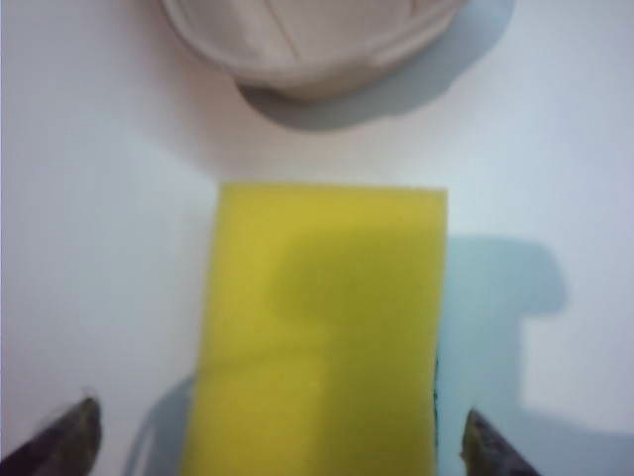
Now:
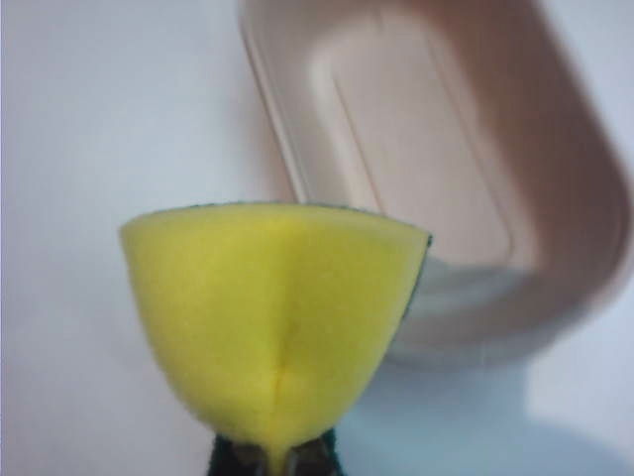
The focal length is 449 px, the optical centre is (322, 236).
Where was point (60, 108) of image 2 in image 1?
out of view
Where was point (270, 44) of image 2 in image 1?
out of view
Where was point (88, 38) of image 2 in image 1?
out of view
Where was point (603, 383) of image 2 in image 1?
[528, 136]
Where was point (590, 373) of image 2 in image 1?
[513, 129]
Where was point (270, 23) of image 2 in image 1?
out of view
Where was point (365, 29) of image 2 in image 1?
out of view
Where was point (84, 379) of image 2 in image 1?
out of view
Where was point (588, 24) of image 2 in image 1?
out of view
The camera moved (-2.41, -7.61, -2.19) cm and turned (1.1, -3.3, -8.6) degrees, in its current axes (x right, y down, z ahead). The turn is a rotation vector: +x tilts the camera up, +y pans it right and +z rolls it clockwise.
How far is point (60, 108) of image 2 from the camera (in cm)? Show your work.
In image 1: out of view, so can't triangulate
Depth ≈ 27.7 cm
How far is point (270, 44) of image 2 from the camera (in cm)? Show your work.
In image 1: out of view, so can't triangulate
Depth ≈ 23.9 cm
